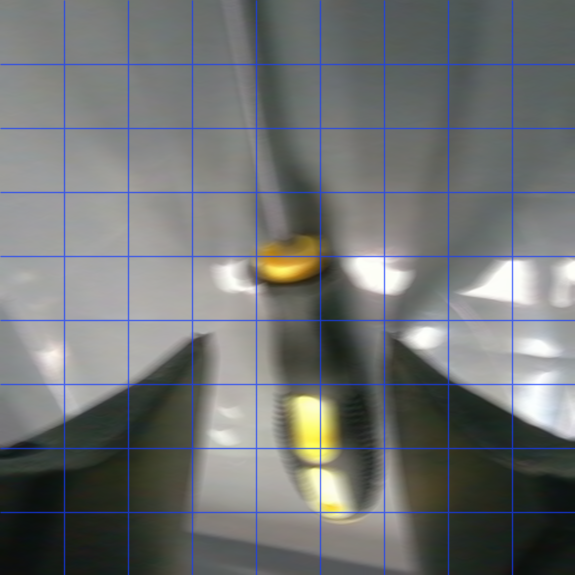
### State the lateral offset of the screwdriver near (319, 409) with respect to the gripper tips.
Something like 6 mm to the right.

